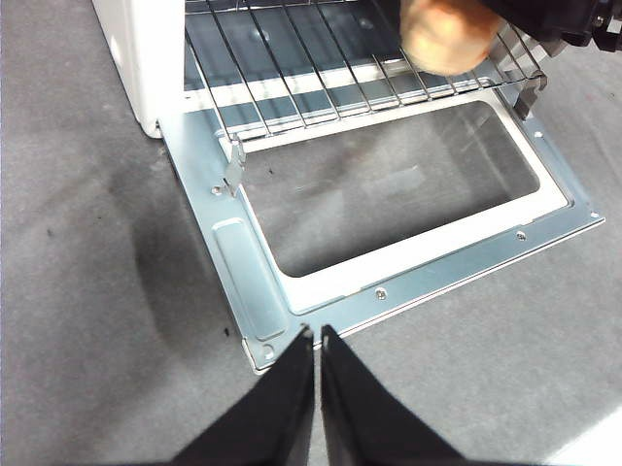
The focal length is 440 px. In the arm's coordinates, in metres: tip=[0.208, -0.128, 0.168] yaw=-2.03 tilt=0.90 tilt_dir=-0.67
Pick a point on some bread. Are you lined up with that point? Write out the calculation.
Bread: pixel (442, 35)
Where the gripper would land if it went straight down: (255, 401)
Error right in the picture: about 0.098 m
Error up in the picture: about 0.218 m
Picture right, in the arm's axes = (cos(yaw), sin(yaw)) = (cos(-2.03), sin(-2.03)) = (-0.443, -0.896)
Picture up, in the arm's axes = (-sin(yaw), cos(yaw)) = (0.896, -0.443)
Move = error right * picture right + error up * picture up = 0.098 * (-0.443, -0.896) + 0.218 * (0.896, -0.443) = (0.152, -0.184) m
New position = tip + move = (0.208, -0.128) + (0.152, -0.184) = (0.360, -0.312) m
Distance to move = sqrt(0.152^2 + (-0.184)^2) = 0.239 m
Lined up (within 0.02 m)? 0.239 >= 0.02, so no
